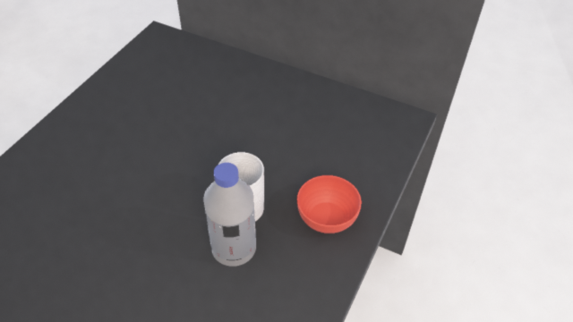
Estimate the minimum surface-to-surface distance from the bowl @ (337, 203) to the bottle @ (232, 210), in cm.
7 centimeters.
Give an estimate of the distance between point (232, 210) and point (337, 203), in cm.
22 centimeters.
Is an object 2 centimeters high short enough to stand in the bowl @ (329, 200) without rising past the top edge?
Yes.
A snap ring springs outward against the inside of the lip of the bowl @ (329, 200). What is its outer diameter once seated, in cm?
9 centimeters.
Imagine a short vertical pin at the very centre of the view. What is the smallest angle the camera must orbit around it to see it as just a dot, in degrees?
41°.
